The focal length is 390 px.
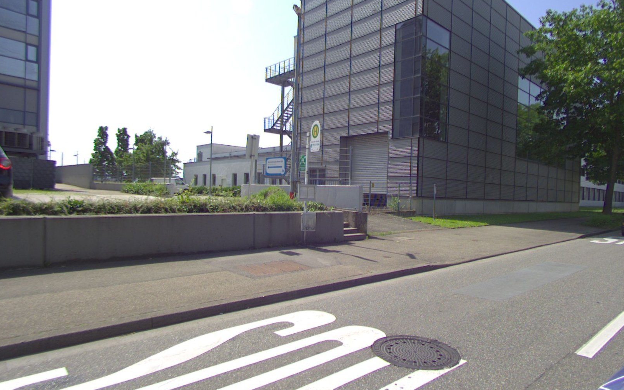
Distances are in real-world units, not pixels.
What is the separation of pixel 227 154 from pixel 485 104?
1391 inches

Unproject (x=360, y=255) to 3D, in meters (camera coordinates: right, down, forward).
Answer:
(1.13, 1.36, 9.04)

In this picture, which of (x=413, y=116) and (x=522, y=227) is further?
(x=413, y=116)

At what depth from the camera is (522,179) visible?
3221 centimetres

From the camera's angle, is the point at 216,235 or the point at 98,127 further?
the point at 98,127

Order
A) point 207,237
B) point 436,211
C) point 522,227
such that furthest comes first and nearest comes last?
point 436,211 > point 522,227 > point 207,237

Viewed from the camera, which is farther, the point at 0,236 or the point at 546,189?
the point at 546,189

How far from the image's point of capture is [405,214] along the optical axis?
21.0 m

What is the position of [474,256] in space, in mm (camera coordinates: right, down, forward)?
(4166, 1511, 10007)

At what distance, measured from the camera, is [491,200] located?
92.8ft

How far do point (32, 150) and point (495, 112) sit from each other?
31920 millimetres

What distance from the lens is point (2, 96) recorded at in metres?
25.7

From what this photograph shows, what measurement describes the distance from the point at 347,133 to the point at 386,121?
128 inches

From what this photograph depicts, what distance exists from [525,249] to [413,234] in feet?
11.1

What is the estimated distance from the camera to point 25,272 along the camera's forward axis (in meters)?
5.93

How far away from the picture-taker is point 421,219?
19.1 meters

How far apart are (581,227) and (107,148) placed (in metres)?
74.6

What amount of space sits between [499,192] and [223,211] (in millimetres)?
25745

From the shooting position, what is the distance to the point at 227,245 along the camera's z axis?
868 centimetres

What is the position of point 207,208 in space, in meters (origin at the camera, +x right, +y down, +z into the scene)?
(-2.42, 0.30, 8.86)

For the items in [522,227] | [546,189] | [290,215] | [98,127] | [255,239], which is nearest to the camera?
[255,239]

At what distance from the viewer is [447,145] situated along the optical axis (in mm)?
23786

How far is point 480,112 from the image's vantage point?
87.6 ft
